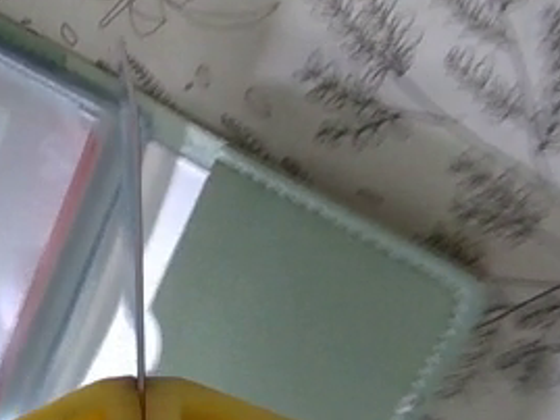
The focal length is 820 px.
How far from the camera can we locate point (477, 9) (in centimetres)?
15.4

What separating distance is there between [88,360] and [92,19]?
78 mm

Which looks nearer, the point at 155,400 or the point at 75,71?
the point at 155,400

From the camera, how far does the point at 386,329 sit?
16.6 centimetres

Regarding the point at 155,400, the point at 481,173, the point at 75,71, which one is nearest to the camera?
the point at 155,400

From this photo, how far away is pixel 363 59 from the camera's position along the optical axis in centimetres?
16.2

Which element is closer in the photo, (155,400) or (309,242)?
(155,400)

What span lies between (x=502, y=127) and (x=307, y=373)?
62 mm

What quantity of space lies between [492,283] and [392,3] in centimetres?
5.6

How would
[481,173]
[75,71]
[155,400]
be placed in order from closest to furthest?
[155,400] → [481,173] → [75,71]

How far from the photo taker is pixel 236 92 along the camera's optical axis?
0.171 metres

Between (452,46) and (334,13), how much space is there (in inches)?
0.91

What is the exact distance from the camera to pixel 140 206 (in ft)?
0.578

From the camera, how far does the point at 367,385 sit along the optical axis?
17.0cm

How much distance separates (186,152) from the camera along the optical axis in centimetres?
17.2

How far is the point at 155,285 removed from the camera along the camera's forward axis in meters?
0.179

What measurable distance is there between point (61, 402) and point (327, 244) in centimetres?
8.9

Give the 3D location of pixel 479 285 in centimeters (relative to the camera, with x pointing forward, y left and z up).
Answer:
(16.3, -3.6, -1.4)

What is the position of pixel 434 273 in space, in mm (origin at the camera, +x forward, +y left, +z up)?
(162, -28, -11)

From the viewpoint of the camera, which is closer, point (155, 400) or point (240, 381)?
point (155, 400)

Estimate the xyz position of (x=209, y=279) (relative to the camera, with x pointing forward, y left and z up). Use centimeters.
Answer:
(17.5, 1.5, -1.5)

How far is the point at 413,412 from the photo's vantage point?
16.8cm

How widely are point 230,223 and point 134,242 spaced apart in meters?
0.023
